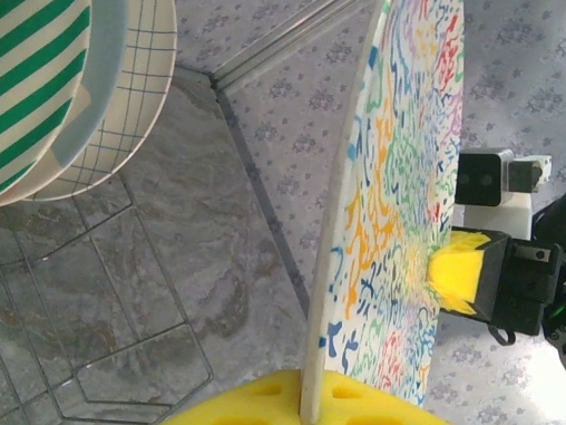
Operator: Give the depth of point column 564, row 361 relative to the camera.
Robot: Measured from the camera, point column 564, row 361 is 0.351 metres away.
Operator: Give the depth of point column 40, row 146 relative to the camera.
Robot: Measured from the camera, point column 40, row 146 is 0.267 metres away.
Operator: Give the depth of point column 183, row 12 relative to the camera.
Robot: Measured from the camera, point column 183, row 12 is 0.654 metres away.
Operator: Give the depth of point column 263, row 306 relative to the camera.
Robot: Measured from the camera, point column 263, row 306 is 0.695 metres away.
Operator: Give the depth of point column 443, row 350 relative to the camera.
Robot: Measured from the camera, point column 443, row 350 is 0.756 metres away.
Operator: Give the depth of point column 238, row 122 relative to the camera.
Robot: Measured from the camera, point column 238, row 122 is 0.902 metres away.
